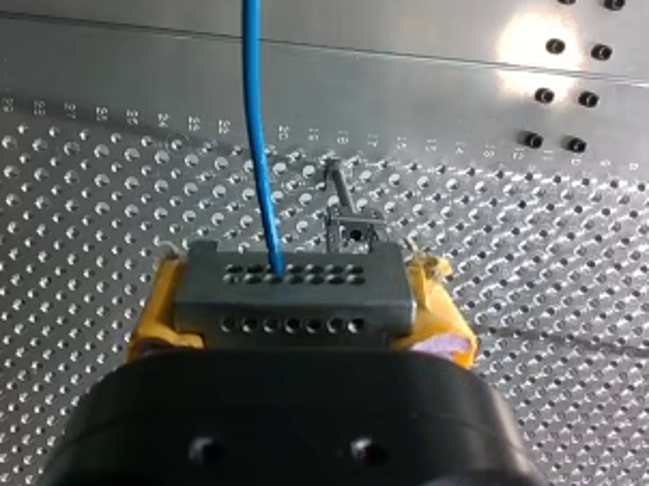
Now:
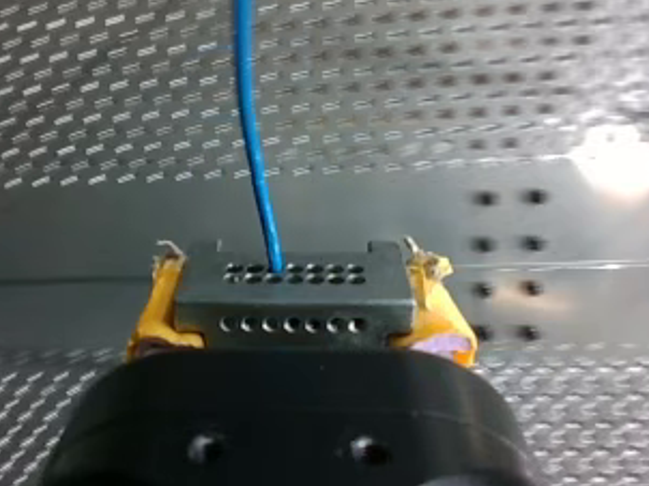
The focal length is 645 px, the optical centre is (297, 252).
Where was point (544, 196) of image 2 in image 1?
[622, 3]
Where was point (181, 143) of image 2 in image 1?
out of view
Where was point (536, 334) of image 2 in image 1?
[583, 147]
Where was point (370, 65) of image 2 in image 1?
out of view
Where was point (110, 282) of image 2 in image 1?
[152, 34]
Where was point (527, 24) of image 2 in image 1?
out of view
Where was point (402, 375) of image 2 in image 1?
on the gripper
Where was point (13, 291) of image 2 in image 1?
[39, 28]
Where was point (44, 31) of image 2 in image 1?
out of view
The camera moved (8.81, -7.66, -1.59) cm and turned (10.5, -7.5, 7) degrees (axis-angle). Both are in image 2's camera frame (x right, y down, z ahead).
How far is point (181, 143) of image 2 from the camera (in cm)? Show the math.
Match in image 1: out of view, so can't triangulate
Depth by eye ≈ 45.4 cm
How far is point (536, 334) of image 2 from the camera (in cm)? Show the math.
Match in image 1: (583, 147)
Lens distortion: small
Corrected for the turn = (583, 147) rotated by (-10.5, 7.5, -7) degrees = (675, 222)
Shift in x = 675 - 536 = 139 px
Pixels from centre = 675 - 297 = 378 px
Depth = (focal length * move right - pixels from centre * move ahead) / shift = (645 * 8.81 - 378 * (-1.59)) / 139 = (5682.45 - (-601.02)) / 139 = 6283.47 / 139 = 45.2 cm
